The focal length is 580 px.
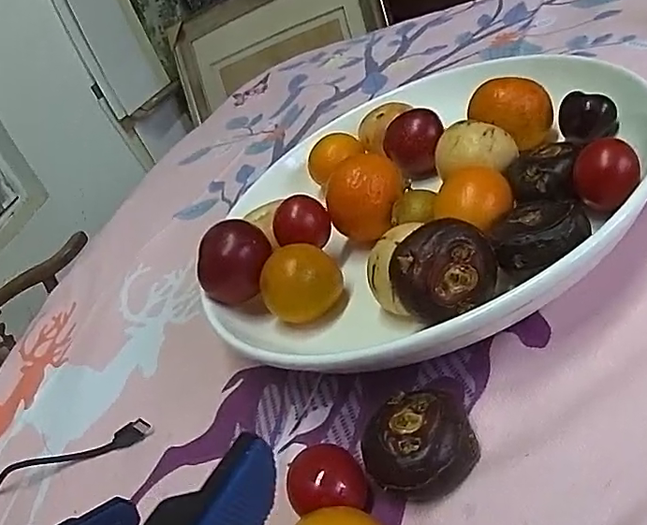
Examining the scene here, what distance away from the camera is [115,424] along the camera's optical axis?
0.32 m

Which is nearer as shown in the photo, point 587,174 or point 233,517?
point 233,517

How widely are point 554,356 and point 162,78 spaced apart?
1588 millimetres

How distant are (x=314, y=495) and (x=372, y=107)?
11.21 inches

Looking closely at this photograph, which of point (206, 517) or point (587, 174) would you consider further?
point (587, 174)

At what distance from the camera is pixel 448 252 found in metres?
0.21

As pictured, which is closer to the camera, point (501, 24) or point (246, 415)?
point (246, 415)

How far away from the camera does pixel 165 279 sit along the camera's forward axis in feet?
1.38

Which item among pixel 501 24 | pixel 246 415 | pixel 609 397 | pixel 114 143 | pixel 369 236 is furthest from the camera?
pixel 114 143

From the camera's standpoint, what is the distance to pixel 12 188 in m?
1.31

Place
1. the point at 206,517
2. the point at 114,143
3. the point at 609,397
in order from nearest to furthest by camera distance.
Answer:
the point at 206,517 → the point at 609,397 → the point at 114,143

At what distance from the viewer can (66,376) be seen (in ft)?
1.27

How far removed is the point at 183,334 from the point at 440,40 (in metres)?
0.38

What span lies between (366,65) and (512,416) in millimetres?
467

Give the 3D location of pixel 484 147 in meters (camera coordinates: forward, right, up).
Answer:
(0.266, 0.076, 0.056)

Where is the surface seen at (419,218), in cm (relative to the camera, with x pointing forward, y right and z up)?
(26.7, 4.4, 2.1)

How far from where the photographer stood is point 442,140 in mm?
285

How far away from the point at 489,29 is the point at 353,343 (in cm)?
38.7

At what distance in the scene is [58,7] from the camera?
1293 millimetres

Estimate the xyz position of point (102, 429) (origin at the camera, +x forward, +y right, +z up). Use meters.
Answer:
(0.324, -0.139, -0.096)

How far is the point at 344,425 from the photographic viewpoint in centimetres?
23.2

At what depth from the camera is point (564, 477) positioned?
16.5 cm

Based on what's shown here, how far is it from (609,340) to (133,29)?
5.242 ft
